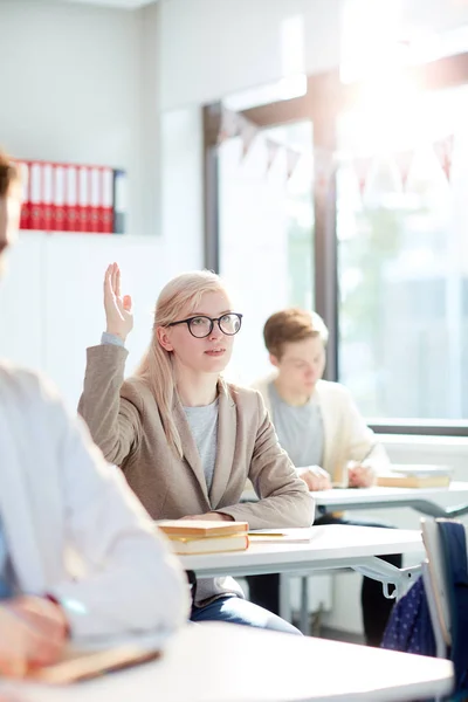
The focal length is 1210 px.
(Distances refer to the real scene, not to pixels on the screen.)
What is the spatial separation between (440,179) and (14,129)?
2027 mm

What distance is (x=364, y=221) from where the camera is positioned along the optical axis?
5.49 metres

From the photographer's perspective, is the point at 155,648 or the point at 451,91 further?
the point at 451,91

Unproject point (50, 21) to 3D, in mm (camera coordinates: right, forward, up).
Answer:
(-883, 5840, 1588)

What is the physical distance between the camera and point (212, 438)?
3020 millimetres

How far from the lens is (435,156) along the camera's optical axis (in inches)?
196

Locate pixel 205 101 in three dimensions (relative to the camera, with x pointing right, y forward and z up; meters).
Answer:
(-0.14, 5.84, 1.20)

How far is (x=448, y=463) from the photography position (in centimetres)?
484

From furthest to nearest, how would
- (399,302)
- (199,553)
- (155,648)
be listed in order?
(399,302) → (199,553) → (155,648)

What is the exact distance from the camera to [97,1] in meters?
5.77

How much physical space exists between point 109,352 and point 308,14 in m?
2.93

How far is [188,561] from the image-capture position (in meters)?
2.31

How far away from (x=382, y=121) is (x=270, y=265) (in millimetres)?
1147

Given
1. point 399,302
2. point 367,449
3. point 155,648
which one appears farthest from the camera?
point 399,302

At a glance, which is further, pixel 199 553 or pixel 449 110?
pixel 449 110

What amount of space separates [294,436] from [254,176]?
2081 millimetres

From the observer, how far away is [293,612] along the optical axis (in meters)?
5.49

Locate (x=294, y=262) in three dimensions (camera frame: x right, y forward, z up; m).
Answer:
(0.29, 5.90, 0.43)

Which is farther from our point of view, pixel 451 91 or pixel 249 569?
pixel 451 91

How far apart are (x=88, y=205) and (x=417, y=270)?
1544 mm

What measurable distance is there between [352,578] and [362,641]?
0.31m

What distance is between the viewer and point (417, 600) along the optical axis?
2.27 m

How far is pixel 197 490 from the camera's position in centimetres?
293
